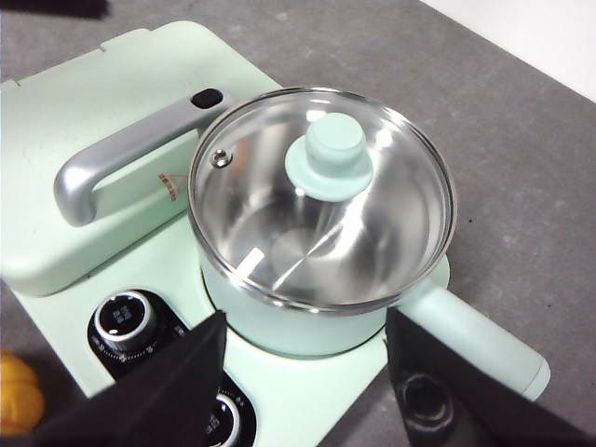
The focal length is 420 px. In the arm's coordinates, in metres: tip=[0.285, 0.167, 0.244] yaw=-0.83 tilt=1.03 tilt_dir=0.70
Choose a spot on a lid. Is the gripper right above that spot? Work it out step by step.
Lid: pixel (321, 186)
Going straight down, the gripper lands at: (283, 439)
Error right in the picture ≈ 0.010 m
Error up in the picture ≈ 0.099 m
Picture right, in the arm's axes = (cos(yaw), sin(yaw)) = (cos(-0.83), sin(-0.83)) = (0.675, -0.738)
Picture up, in the arm's axes = (-sin(yaw), cos(yaw)) = (0.738, 0.675)
Move = error right * picture right + error up * picture up = 0.010 * (0.675, -0.738) + 0.099 * (0.738, 0.675) = (0.080, 0.059) m
Goal = tip + move = (0.285, 0.167) + (0.080, 0.059) = (0.365, 0.226) m
Distance to move = sqrt(0.080^2 + 0.059^2) = 0.099 m
Lined up (within 0.02 m)? 0.099 >= 0.02, so no
